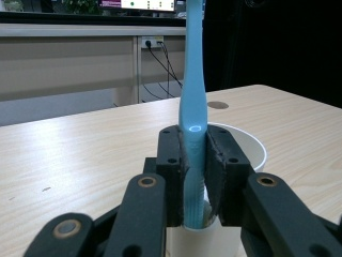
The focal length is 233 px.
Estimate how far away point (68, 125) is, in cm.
39.0
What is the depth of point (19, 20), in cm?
82.7
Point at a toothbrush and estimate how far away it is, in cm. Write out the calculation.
Location: (191, 102)
Edge pixels: (178, 115), (207, 113)
Size in the image = sqrt((207 - 178)^2 + (115 - 113)^2) = 29 px
Actual size: about 1.2 cm
Distance from the camera = focal length * actual size / size in the image = 233 * 1.2 / 29 = 9.6 cm
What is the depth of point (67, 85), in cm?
138.1
